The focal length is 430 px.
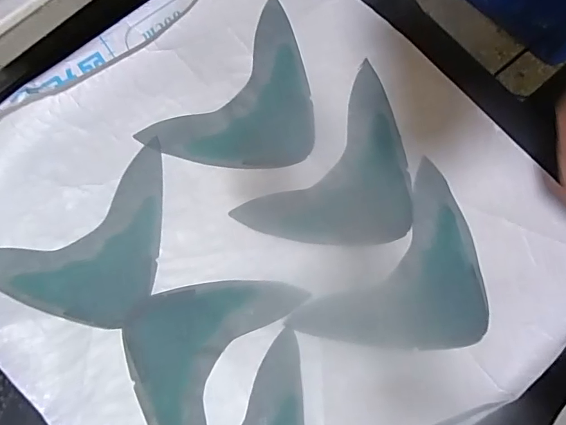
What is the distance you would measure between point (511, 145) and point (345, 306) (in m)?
0.19

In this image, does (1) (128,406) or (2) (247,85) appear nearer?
(1) (128,406)

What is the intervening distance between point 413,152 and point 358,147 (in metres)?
0.05

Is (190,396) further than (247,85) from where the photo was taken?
No

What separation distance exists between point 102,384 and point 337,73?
32.5 cm

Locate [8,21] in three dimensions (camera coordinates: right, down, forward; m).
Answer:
(-0.181, -0.126, 0.285)

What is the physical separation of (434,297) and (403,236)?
0.179 feet

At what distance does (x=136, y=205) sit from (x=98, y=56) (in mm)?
126

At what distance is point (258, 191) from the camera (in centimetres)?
37.3

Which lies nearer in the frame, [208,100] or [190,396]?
[190,396]

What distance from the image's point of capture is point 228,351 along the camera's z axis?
1.128 feet

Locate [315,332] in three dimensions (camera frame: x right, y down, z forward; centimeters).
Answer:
(2.6, 9.6, 34.8)

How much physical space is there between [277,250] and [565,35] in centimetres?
107.3

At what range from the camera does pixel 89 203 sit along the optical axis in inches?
14.32

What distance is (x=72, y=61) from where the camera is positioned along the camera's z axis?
0.35 m

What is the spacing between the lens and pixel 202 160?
37.3 cm

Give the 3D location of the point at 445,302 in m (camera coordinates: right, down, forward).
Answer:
(0.129, 0.071, 0.343)

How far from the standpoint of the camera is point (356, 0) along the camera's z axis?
394 millimetres

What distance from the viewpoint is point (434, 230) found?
14.06 inches

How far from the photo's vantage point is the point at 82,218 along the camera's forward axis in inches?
14.24

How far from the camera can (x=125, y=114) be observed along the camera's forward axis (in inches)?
14.62
